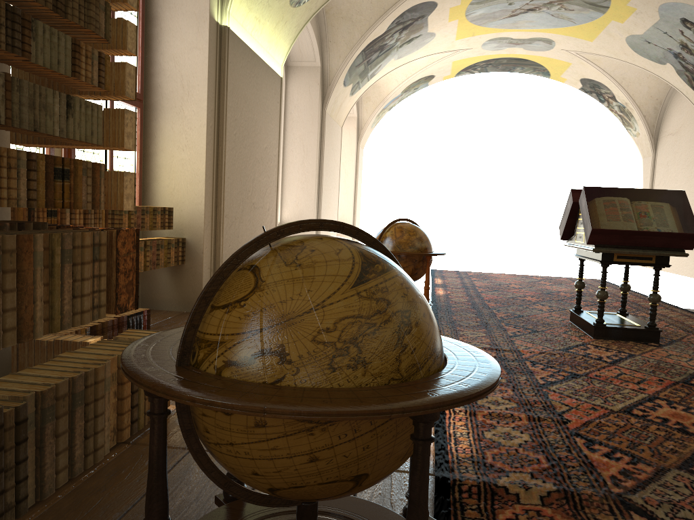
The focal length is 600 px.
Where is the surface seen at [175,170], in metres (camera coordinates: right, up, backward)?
(-2.34, 1.38, -8.19)

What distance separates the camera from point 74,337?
4668 millimetres

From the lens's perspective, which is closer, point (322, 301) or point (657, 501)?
point (322, 301)

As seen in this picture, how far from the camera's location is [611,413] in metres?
4.65

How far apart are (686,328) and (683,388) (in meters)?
3.94

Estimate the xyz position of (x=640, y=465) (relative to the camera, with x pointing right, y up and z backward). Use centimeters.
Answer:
(178, -117, -364)

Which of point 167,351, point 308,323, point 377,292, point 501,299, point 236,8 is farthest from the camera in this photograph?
point 501,299

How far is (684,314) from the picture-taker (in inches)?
406

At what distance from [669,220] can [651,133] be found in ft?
56.3

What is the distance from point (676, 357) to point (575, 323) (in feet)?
6.20

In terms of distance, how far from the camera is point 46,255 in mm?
3371

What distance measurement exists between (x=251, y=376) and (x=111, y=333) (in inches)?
174

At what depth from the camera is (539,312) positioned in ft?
32.0

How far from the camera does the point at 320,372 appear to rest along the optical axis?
1.67 m

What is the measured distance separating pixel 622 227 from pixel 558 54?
15851 millimetres

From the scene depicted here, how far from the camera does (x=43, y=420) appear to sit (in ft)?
9.27

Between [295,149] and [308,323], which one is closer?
[308,323]

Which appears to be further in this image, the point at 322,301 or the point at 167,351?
the point at 167,351

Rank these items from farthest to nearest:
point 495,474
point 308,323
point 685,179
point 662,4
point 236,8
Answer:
point 685,179
point 662,4
point 236,8
point 495,474
point 308,323

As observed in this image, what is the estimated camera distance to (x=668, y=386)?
5.53 m

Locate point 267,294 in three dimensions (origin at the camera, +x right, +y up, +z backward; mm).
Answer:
(-234, -67, -1763)

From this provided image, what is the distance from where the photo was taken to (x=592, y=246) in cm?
760

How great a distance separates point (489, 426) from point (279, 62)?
8.87 m
